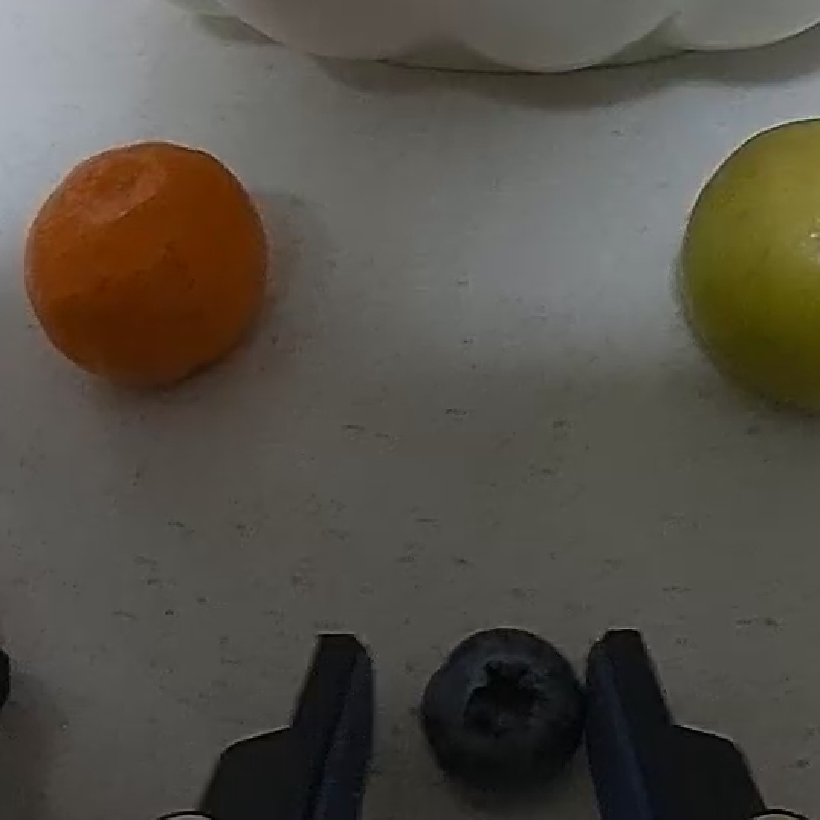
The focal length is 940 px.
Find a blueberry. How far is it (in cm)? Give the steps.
Pixel: (504, 710)
Edges: (444, 773), (562, 655)
Size in pixels = √((562 − 444)² + (773 − 655)²) = 167 px
True size ≈ 2.2 cm
Depth = focal length × true size / size in pixels = 940 × 2.2 / 167 = 12.4 cm
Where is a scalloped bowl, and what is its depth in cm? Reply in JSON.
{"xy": [542, 0], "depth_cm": 16.5}
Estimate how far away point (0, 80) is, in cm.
24.1
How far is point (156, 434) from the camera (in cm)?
16.3
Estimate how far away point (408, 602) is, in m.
0.143
